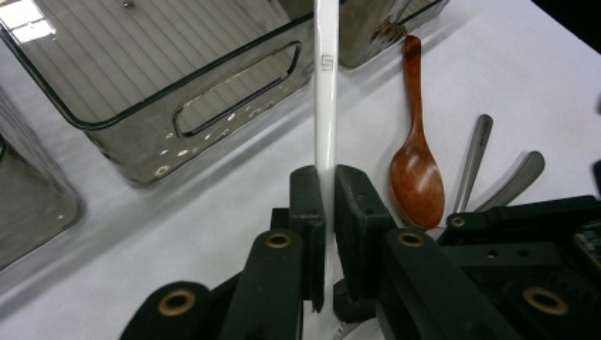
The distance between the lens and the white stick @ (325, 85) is 9.5 centimetres.
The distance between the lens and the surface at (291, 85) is 21.4 centimetres.
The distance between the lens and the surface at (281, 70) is 19.2 centimetres.
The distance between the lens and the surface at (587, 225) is 9.9 centimetres.
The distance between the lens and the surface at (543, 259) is 9.6 centimetres.
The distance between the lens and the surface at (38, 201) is 13.2 centimetres.
